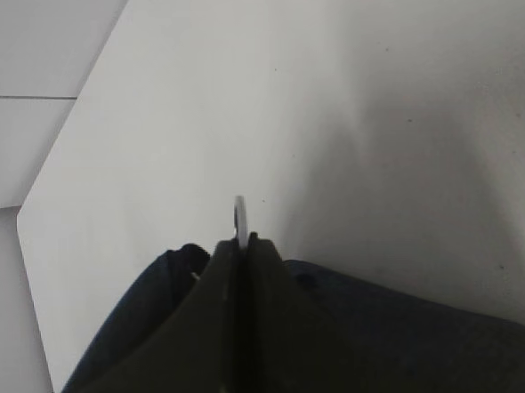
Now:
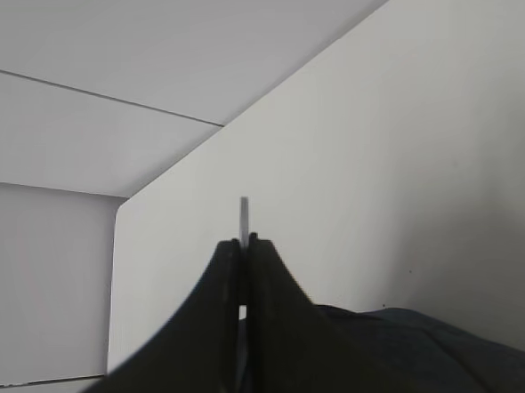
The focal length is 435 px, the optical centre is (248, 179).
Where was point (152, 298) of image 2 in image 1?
[69, 302]
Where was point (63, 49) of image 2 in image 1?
out of view
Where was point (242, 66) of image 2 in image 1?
[57, 20]
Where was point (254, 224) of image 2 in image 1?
[130, 195]
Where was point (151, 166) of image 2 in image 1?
[24, 164]
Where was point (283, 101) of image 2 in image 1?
[120, 51]
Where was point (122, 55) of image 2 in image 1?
out of view
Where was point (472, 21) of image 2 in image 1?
out of view
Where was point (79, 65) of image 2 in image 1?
out of view
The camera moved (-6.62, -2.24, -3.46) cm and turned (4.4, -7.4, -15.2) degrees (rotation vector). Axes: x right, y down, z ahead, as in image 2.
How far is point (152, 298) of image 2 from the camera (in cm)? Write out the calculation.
In image 1: (69, 302)
Lens distortion: small
With the camera's turn undone = (69, 302) rotated by (-4.4, 7.4, 15.2) degrees = (99, 289)
Parallax in x = 99 − 152 = -53 px
Pixels from centre = 99 − 248 = -149 px
Depth = (focal length × move right − pixels from centre × move ahead) ÷ parallax = (435 × (-6.62) − (-149) × (-3.46)) ÷ (-53) = (-2879.7 − 515.54) ÷ (-53) = -3395.24 ÷ (-53) = 64.1 cm
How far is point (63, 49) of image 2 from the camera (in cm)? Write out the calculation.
In image 1: out of view, so can't triangulate
Depth by eye ≈ 38.6 cm
